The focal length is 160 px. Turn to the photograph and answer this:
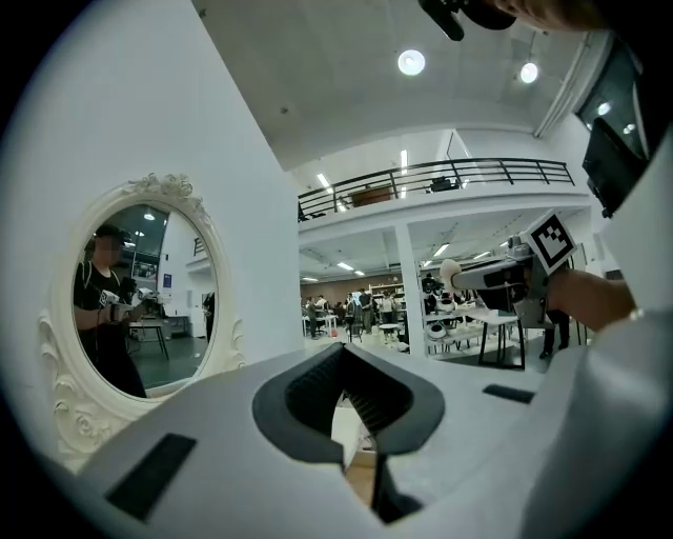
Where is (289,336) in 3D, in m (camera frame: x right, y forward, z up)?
(-0.287, 0.858, -0.415)

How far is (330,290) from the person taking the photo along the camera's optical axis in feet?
19.18

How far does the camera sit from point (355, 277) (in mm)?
5825

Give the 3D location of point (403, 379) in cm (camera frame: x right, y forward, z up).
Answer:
(2.9, 6.0, -5.2)

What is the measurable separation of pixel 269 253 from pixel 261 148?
0.65 m

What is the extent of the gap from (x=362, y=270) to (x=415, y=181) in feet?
11.34

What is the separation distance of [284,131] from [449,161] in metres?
4.08

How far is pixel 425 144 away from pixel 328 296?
5898mm

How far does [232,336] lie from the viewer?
49.1 centimetres

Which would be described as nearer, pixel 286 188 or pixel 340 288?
pixel 286 188

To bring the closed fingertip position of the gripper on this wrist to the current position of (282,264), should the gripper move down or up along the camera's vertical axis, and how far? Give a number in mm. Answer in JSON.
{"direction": "up", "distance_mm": 56}

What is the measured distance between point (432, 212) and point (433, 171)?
118.5cm

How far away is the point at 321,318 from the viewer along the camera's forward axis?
543.9 centimetres

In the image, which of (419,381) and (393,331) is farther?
(393,331)

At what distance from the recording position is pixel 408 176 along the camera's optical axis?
301.4cm

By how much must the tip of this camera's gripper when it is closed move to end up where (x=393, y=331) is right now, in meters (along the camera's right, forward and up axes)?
(1.332, 3.489, -1.558)

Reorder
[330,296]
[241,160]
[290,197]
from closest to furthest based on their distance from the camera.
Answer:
[241,160]
[290,197]
[330,296]

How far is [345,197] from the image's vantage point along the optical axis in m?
3.27

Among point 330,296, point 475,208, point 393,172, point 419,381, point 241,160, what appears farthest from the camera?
point 330,296

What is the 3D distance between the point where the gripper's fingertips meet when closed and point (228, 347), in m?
0.59

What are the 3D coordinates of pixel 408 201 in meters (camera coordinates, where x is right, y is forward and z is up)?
(1.236, 2.580, 1.133)

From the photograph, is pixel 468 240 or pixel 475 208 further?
pixel 468 240

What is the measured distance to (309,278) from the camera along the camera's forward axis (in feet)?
18.40

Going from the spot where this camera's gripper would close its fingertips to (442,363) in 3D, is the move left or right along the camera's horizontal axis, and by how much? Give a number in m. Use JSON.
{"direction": "right", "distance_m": 0.047}

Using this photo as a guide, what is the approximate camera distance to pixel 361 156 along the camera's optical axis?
4158 mm

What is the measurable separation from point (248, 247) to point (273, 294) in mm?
274

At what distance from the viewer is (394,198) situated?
2.85 m
